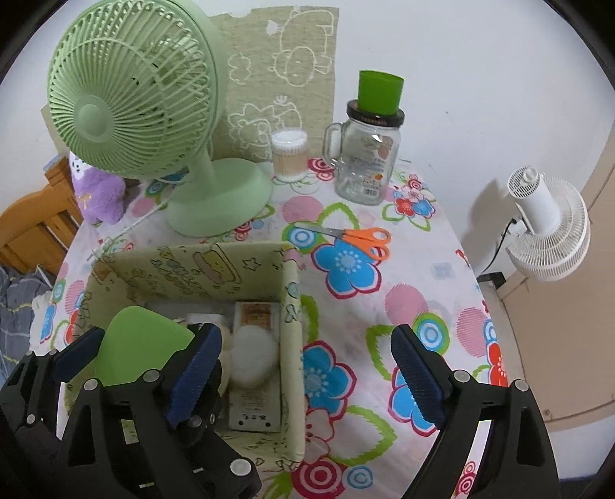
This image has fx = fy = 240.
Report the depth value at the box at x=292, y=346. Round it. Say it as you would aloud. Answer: Thirteen centimetres
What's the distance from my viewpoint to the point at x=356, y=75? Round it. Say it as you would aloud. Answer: Twenty-eight centimetres
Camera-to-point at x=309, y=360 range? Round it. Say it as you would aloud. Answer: Twenty-two centimetres
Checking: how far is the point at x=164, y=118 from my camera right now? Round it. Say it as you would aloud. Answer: Thirteen centimetres
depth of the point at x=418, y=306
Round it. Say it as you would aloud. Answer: Twenty-four centimetres
